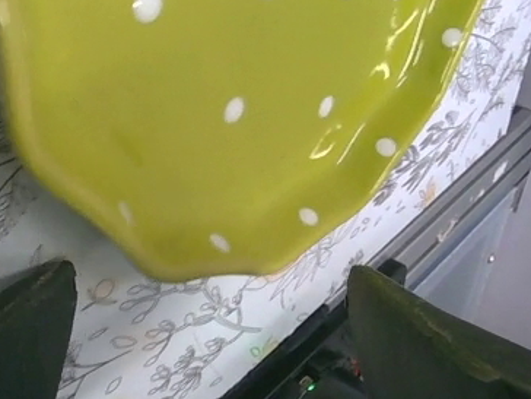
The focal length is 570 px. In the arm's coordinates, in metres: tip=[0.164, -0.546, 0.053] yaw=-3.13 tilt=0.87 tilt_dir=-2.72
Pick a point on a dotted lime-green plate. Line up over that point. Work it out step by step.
Dotted lime-green plate: pixel (234, 28)
Going straight down, the gripper lands at: (195, 269)
Gap right in the picture ≈ 0.028 m
Gap up in the picture ≈ 0.056 m
Picture right, in the arm's axes = (cos(yaw), sin(yaw)) = (cos(-3.13), sin(-3.13)) = (-1.000, -0.012)
Picture up, in the arm's axes = (-sin(yaw), cos(yaw)) = (0.012, -1.000)
Move = gap right · picture right + gap up · picture up = 0.028 · (-1.000, -0.012) + 0.056 · (0.012, -1.000) = (-0.027, -0.056) m
New position = tip + move = (0.164, -0.546) + (-0.027, -0.056) = (0.137, -0.602) m
Distance to move = √((-0.027)² + (-0.056)²) = 0.062 m
Lined up before moving (within 0.02 m)? 0.062 ≥ 0.02, so no
